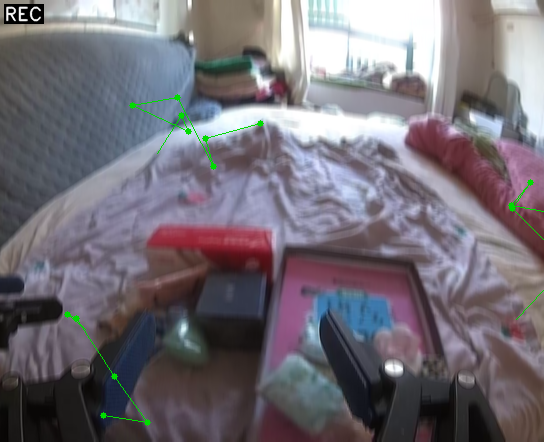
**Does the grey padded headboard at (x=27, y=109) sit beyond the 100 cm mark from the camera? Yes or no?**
no

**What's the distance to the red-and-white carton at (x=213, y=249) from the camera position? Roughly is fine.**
34 cm

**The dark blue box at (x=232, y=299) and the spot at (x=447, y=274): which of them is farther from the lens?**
the spot at (x=447, y=274)

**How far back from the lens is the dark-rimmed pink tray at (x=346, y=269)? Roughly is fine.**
42 cm

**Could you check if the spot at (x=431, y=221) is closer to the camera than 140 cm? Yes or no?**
yes

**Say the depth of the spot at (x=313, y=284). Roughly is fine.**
39 cm

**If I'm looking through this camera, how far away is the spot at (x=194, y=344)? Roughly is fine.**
26 cm

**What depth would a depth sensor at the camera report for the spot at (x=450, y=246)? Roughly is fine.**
50 cm

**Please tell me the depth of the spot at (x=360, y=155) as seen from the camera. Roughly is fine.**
86 cm

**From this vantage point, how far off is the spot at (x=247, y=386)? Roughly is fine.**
26 cm

